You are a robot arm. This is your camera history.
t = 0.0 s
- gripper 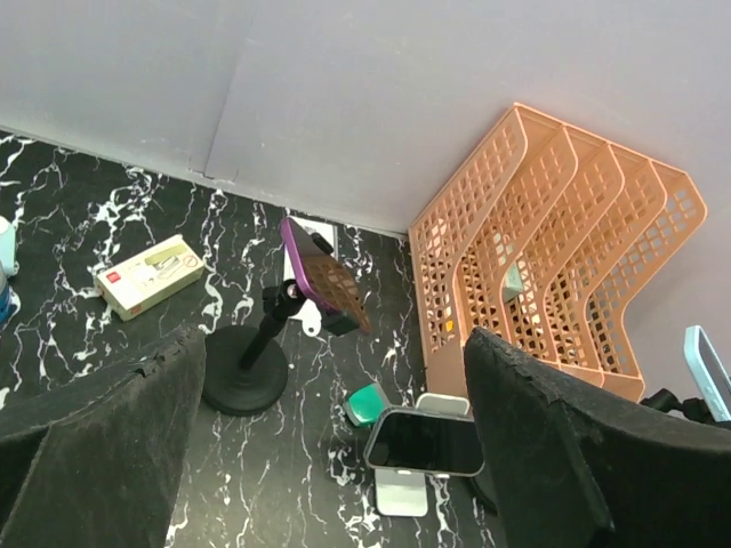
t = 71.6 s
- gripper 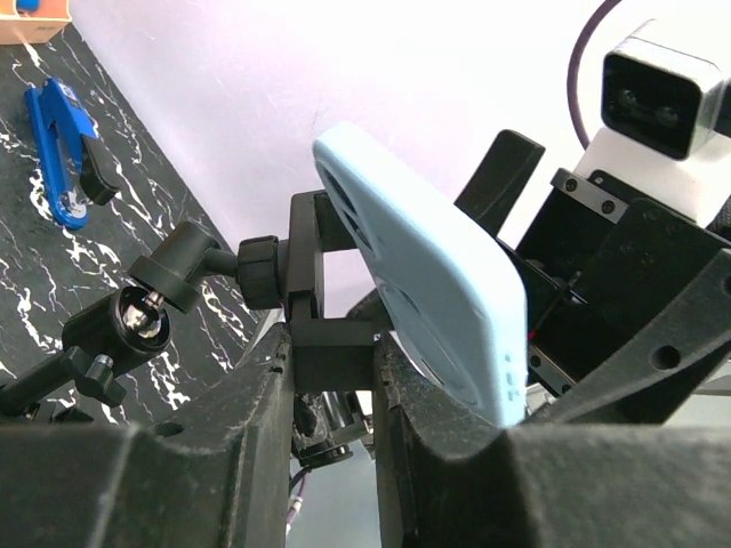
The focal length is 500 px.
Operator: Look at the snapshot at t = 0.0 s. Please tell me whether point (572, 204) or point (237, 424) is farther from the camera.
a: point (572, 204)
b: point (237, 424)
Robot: a
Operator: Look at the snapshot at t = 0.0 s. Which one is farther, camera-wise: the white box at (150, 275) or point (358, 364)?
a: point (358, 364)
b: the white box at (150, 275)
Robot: a
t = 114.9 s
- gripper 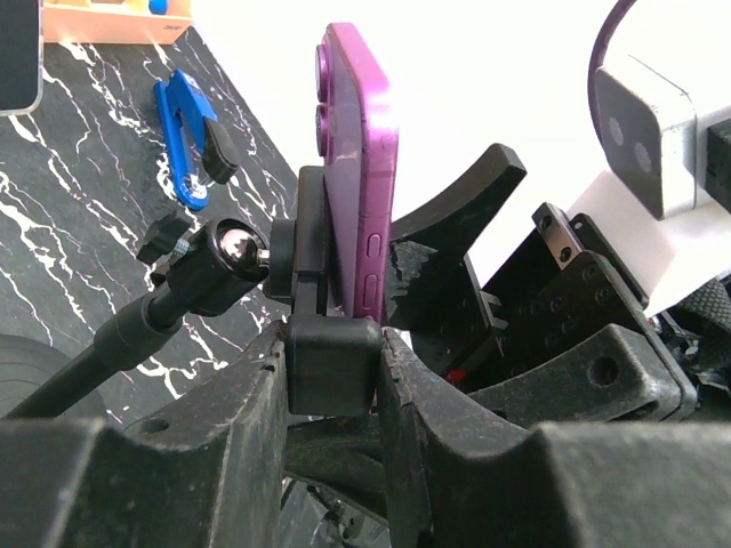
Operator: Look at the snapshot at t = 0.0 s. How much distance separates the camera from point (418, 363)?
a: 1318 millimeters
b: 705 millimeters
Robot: b
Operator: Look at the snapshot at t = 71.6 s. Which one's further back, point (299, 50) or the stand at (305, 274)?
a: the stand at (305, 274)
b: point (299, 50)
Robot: b
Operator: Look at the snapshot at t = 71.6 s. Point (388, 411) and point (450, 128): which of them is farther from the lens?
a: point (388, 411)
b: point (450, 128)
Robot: b
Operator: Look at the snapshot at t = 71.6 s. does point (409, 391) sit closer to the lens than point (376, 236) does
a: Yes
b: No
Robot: a
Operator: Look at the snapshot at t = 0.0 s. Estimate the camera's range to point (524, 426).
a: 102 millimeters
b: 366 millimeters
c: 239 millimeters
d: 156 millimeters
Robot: a
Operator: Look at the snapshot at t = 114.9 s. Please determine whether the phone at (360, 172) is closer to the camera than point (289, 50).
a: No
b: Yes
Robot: b
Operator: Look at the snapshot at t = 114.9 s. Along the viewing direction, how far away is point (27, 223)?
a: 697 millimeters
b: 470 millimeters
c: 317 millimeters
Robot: c
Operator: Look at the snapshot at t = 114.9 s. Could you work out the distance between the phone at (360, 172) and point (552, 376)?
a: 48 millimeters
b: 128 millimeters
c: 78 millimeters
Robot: c
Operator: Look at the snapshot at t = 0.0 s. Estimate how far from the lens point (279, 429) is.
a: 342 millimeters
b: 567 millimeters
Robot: b
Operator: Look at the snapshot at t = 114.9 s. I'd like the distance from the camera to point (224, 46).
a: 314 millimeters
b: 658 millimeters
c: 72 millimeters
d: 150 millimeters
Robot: b
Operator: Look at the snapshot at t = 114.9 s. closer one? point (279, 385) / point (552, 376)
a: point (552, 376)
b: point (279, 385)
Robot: b
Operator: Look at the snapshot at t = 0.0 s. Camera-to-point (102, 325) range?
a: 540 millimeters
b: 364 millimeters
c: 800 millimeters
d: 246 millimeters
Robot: a
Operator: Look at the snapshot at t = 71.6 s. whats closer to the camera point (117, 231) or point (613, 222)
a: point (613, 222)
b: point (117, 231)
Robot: a
